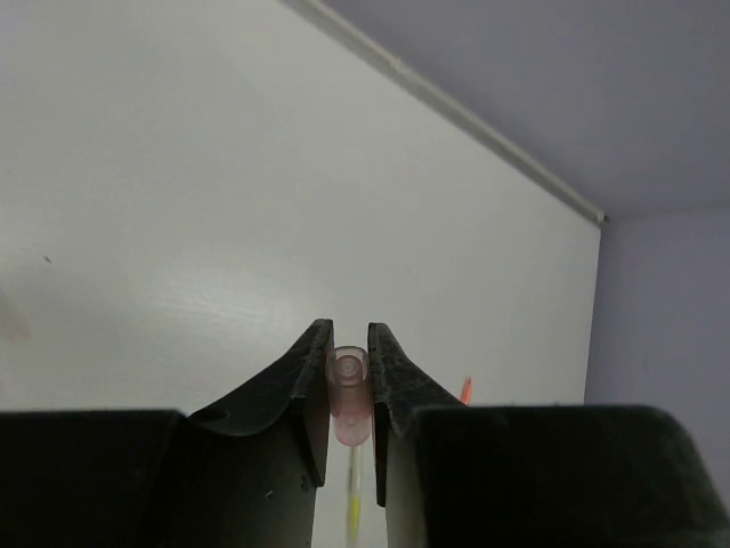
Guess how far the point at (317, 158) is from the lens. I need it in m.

0.403

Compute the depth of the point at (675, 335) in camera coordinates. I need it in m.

0.695

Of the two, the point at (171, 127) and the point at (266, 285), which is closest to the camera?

point at (171, 127)

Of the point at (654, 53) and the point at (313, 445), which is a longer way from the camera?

point at (654, 53)

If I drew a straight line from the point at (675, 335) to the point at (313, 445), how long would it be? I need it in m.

0.782

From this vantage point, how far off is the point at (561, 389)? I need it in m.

0.693

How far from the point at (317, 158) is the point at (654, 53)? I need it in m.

0.349

